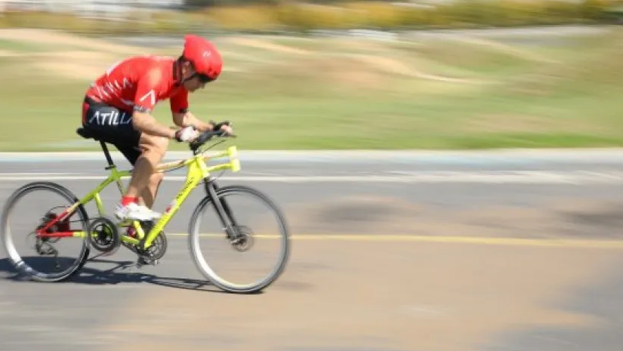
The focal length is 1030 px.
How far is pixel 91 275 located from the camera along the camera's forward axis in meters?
7.24

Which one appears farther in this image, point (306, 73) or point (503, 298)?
point (306, 73)

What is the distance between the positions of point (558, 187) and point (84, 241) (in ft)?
17.6

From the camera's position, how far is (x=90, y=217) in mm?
7057

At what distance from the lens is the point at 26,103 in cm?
2208

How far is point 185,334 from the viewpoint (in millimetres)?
5809

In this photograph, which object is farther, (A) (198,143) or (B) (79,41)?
(B) (79,41)

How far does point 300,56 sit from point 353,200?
19.4 meters

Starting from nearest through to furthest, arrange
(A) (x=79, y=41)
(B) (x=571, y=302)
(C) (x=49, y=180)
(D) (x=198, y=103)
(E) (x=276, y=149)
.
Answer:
1. (B) (x=571, y=302)
2. (C) (x=49, y=180)
3. (E) (x=276, y=149)
4. (D) (x=198, y=103)
5. (A) (x=79, y=41)

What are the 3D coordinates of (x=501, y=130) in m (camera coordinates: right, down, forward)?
(2.92, -0.70, 15.84)

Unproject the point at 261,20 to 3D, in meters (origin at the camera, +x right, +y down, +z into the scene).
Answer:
(-2.29, -7.16, 47.48)

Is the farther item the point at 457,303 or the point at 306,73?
the point at 306,73

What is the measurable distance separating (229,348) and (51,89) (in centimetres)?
1947

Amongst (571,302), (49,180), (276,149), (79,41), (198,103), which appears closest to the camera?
(571,302)

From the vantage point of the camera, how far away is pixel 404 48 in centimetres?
3182

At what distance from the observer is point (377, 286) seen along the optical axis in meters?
6.75

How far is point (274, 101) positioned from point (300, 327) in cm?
1665

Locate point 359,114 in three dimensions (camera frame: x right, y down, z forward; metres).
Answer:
(0.85, -1.09, 18.37)

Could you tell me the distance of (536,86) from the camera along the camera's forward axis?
2229 cm

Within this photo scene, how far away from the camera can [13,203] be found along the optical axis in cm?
730

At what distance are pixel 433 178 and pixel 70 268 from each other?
200 inches

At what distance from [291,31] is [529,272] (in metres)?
31.6

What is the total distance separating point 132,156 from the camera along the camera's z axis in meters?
6.93
